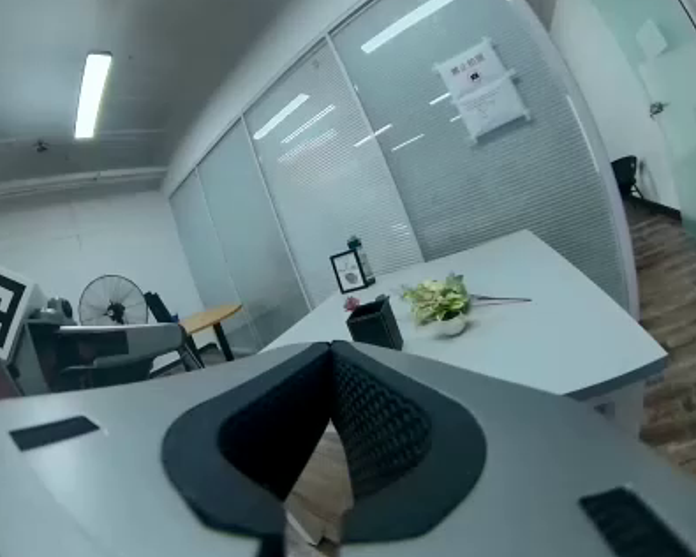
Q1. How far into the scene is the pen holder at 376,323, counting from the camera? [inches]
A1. About 23.2 in.

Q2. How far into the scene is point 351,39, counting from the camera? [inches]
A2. About 51.8 in.

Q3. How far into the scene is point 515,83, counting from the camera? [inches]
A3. About 39.4 in.

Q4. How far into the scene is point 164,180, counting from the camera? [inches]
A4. About 133.0 in.

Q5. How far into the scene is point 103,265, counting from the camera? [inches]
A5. About 114.9 in.

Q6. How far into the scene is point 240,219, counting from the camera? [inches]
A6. About 101.3 in.

